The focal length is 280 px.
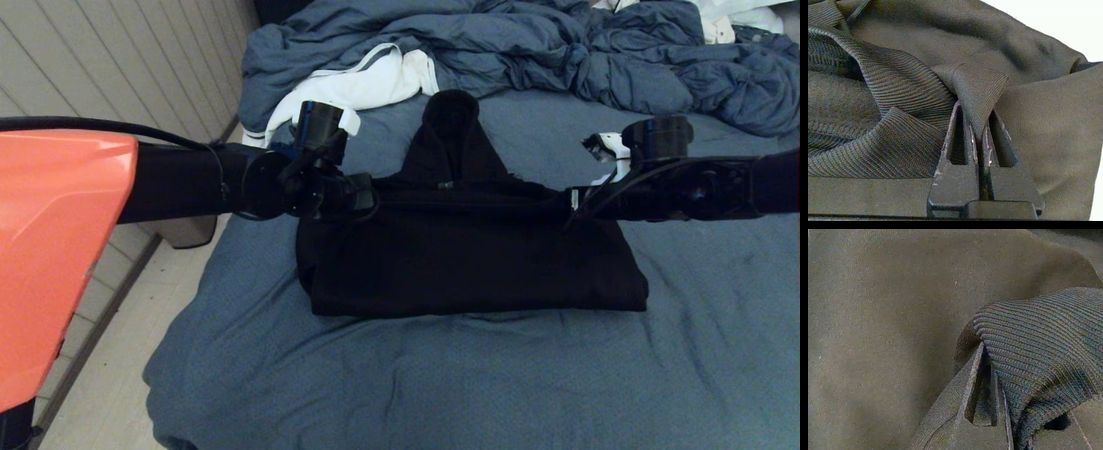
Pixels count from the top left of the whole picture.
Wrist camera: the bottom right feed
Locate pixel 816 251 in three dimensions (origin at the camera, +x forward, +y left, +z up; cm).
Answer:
(17.2, 8.0, 5.1)

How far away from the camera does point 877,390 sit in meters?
0.164

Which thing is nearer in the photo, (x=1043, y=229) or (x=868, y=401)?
(x=868, y=401)

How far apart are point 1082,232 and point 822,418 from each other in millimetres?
217

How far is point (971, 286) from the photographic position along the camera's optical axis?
182 millimetres

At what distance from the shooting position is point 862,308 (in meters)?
0.167

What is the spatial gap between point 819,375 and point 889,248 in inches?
3.26

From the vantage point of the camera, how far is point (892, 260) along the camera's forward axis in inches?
6.74

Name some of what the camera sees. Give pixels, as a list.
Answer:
- ribbed hem (1072, 335)

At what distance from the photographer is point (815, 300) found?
168 mm

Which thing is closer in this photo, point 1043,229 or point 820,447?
point 820,447

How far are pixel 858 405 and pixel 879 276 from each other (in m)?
0.075

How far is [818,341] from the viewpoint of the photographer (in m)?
0.163

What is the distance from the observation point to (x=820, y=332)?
6.45 inches

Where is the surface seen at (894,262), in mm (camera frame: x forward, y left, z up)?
(172, 35, 46)

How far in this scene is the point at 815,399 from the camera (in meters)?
0.158

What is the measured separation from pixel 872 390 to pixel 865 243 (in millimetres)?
84
